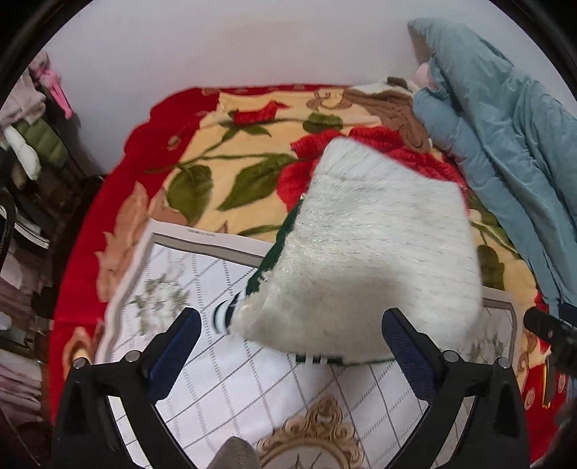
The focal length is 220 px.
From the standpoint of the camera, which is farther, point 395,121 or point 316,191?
point 395,121

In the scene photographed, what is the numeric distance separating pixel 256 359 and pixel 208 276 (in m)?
0.162

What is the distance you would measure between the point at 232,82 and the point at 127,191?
61.6 centimetres

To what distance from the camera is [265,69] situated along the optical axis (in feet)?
2.170

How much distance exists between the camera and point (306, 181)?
44.8 centimetres

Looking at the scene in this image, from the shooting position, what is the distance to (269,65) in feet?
2.127

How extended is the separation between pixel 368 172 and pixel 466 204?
40.0 cm

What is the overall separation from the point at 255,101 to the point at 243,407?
2.692 feet

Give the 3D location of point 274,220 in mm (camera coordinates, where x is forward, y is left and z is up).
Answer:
(411, 28, 44)

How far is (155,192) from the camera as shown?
0.465 metres

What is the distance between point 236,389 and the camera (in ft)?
0.877

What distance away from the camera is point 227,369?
11.30 inches

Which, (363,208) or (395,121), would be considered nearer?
(363,208)

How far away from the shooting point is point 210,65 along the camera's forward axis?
63.0cm

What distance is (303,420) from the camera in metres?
0.239

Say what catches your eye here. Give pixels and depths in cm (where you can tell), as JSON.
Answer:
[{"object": "mat", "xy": [252, 382], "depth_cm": 27.3}, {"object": "wall", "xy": [230, 50]}, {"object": "blanket", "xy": [230, 151], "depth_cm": 51.3}]

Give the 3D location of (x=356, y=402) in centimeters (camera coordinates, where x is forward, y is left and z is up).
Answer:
(24.4, -9.5, -22.7)

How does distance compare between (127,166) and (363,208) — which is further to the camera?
(127,166)
